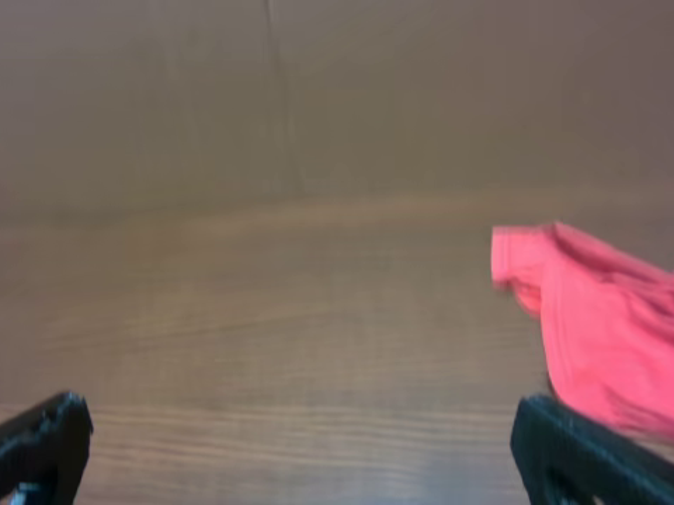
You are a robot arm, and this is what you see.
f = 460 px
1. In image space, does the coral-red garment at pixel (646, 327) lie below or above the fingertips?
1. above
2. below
1. above
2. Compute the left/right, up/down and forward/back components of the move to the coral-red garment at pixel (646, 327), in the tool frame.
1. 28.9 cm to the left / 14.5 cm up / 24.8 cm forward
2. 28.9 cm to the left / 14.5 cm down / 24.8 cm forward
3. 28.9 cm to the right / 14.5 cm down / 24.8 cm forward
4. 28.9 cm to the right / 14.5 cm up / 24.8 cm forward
3. 28.9 cm to the right / 14.5 cm down / 24.8 cm forward
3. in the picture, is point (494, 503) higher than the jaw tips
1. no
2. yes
1. no
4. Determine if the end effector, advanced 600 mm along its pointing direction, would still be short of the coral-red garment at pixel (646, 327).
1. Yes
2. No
2. No
